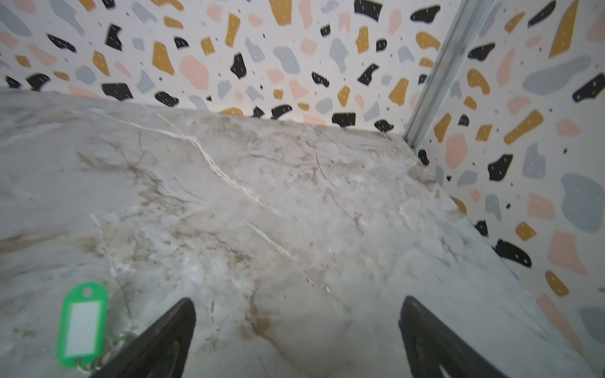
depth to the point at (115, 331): 6.0 in
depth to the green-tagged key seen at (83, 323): 5.4 in
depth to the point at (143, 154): 12.1 in
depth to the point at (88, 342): 5.4 in
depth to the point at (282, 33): 16.0 in
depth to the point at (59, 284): 6.6 in
